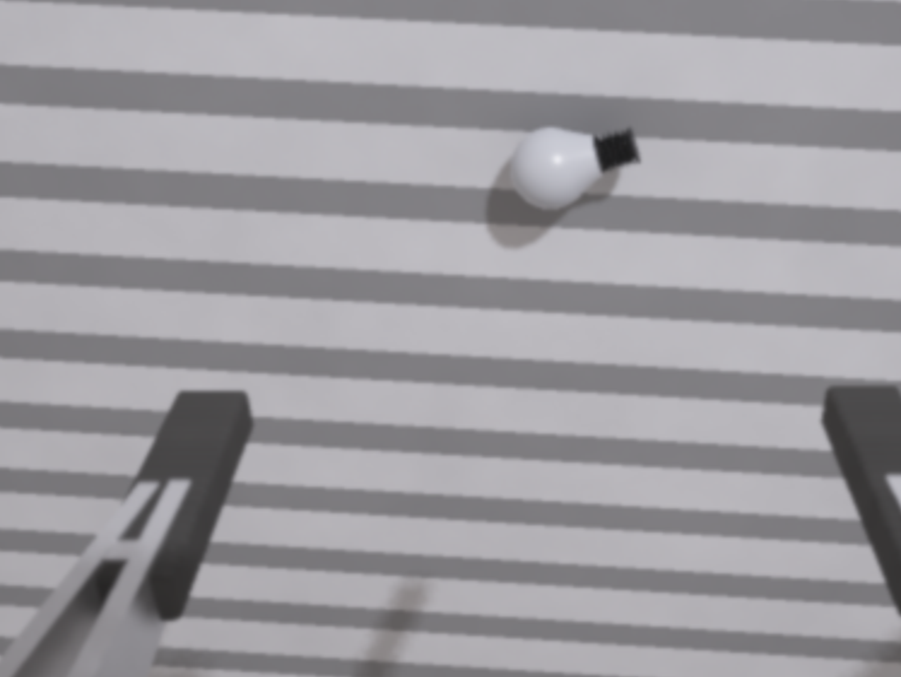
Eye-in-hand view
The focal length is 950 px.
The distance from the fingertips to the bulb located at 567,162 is 147mm.
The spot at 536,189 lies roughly 147mm from the fingertips.
